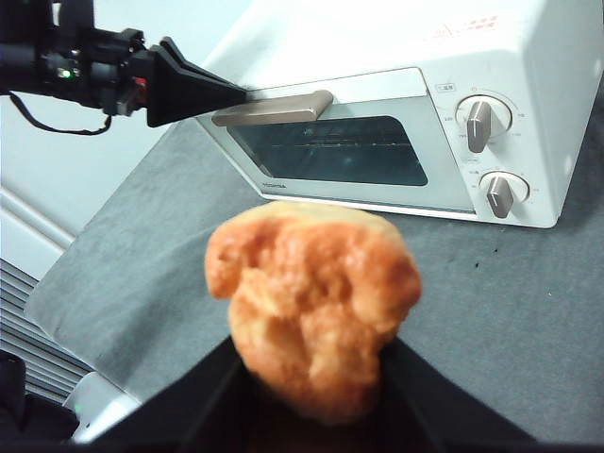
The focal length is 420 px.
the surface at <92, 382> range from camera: 56.5cm
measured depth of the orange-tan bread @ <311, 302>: 8.5cm
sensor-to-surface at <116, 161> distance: 148.2cm
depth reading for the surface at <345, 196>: 50.0cm
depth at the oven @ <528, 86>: 26.0cm
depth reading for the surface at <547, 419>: 30.2cm
